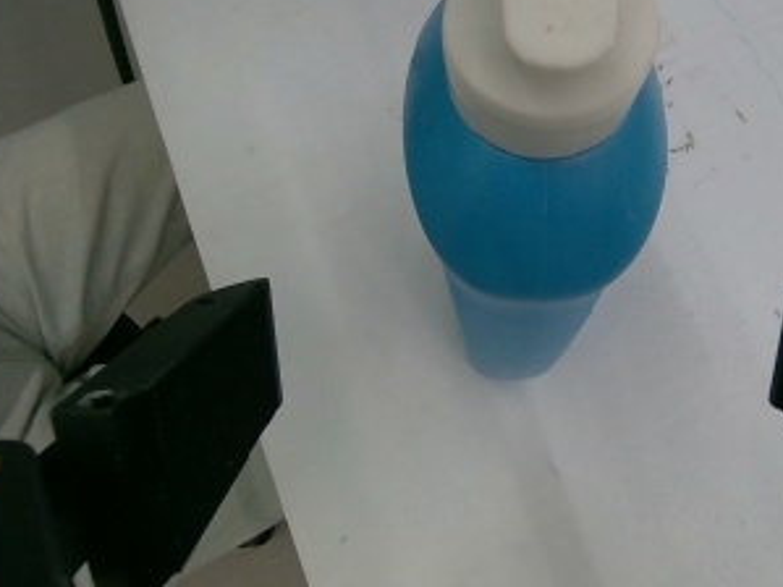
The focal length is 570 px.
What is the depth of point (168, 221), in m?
0.472
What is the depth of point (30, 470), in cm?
5.7
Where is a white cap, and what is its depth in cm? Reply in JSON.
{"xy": [548, 17], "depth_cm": 7.4}
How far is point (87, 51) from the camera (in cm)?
105.3
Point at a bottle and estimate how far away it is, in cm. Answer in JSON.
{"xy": [532, 95], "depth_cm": 7.9}
